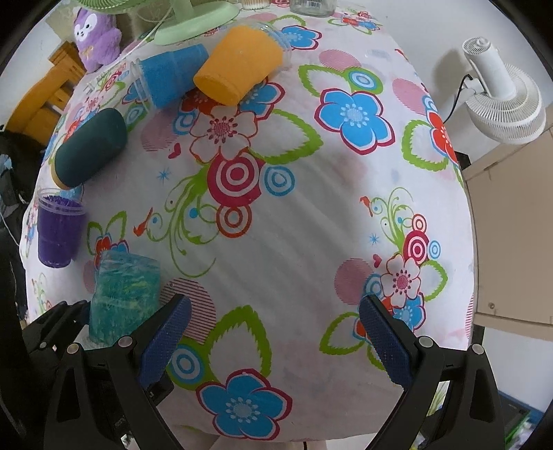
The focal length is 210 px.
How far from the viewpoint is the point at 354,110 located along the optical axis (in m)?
0.176

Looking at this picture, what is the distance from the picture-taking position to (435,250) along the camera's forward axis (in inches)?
5.98

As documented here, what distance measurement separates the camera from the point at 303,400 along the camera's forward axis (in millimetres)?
143

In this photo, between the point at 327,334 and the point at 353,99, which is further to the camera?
the point at 353,99

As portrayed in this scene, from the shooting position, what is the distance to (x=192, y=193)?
0.174 metres

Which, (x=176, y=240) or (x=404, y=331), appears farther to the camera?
(x=176, y=240)

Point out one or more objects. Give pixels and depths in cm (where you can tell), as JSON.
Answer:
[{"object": "white tablecloth", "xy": [294, 242], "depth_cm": 16.2}, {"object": "plush toy", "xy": [95, 35]}]

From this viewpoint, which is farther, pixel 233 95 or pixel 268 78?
pixel 268 78

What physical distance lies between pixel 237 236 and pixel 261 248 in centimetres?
2.1

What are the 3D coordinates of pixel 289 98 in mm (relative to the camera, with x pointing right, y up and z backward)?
(15, 140, -182)

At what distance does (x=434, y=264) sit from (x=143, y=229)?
0.270 meters

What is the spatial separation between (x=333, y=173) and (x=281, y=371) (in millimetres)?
169

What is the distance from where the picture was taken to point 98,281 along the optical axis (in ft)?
0.365

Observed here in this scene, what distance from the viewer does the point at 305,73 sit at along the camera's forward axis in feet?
0.612

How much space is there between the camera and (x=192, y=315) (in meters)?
0.160

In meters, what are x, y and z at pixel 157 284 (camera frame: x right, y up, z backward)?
(-0.090, -0.037, -0.144)

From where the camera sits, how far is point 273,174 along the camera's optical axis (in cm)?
17.1

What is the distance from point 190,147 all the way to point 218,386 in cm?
22.2
